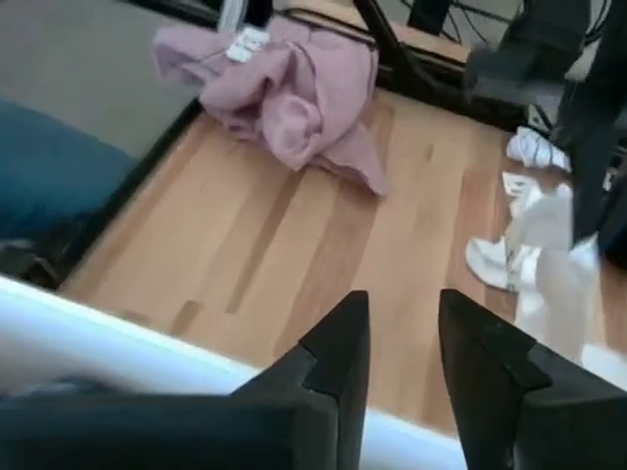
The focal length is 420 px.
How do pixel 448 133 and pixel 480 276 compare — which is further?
pixel 448 133

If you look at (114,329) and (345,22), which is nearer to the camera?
(114,329)

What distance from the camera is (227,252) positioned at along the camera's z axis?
0.413 meters

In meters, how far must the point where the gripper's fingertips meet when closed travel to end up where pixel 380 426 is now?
0.050

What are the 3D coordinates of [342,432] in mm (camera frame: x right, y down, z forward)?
(5, 31, 65)

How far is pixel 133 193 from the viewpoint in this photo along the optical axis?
442mm

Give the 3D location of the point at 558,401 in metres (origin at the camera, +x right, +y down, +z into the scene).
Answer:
(0.032, 0.022, 0.052)

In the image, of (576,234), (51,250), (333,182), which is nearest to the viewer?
(576,234)

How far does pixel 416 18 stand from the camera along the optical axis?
32.44 inches

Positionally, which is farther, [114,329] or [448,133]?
[448,133]

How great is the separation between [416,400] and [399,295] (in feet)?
0.321

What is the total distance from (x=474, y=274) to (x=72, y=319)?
372 millimetres

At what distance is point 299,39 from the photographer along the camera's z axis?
0.488m

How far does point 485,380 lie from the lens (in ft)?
0.226

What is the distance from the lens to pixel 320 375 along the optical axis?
0.063m

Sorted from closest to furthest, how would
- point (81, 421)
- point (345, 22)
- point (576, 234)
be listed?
point (81, 421)
point (576, 234)
point (345, 22)

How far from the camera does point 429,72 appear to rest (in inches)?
23.12

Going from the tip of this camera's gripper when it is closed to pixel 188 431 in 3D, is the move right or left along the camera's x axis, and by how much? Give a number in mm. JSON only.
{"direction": "left", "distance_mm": 33}

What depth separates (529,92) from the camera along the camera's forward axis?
234 millimetres

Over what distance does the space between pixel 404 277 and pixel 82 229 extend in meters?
0.302

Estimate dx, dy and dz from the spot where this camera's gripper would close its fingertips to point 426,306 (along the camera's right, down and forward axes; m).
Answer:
(0.087, 0.050, 0.291)

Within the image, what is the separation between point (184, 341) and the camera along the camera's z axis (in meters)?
0.361

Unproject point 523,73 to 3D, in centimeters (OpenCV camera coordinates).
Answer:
(11.7, -9.0, 22.2)

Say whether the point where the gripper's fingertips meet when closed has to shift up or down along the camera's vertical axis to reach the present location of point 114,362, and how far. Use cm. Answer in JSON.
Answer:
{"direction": "down", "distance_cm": 2.7}

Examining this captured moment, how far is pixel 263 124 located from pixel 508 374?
407mm

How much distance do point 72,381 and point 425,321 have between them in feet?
0.947

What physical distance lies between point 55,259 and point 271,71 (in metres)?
0.256
